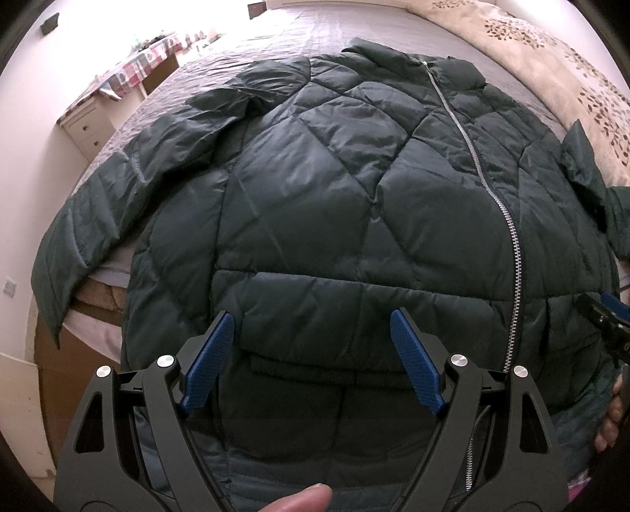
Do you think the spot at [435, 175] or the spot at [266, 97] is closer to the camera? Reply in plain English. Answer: Closer: the spot at [435, 175]
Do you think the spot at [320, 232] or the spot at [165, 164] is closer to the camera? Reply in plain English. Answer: Closer: the spot at [320, 232]
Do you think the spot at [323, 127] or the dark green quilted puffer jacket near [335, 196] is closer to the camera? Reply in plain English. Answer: Closer: the dark green quilted puffer jacket near [335, 196]
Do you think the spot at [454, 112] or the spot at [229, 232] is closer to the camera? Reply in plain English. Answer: Closer: the spot at [229, 232]
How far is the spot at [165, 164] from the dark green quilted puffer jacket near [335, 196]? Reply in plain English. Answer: ~137 millimetres
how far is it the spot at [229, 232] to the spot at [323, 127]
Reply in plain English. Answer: Looks like 116 millimetres.
